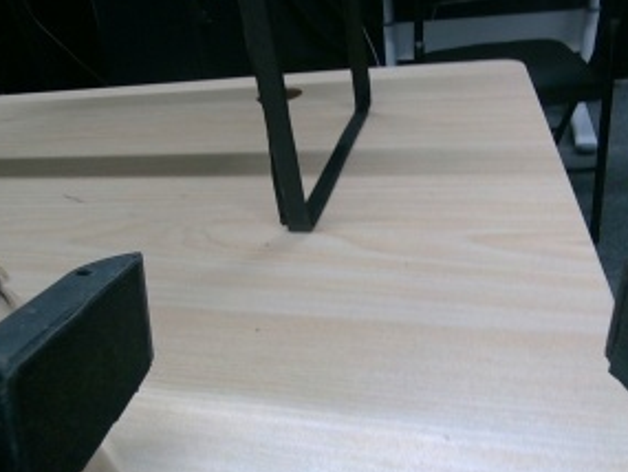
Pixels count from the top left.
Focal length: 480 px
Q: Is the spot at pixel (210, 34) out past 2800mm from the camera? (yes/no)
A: no
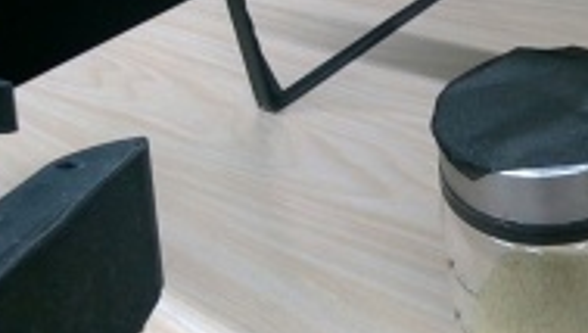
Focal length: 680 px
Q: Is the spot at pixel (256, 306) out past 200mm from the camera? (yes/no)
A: yes
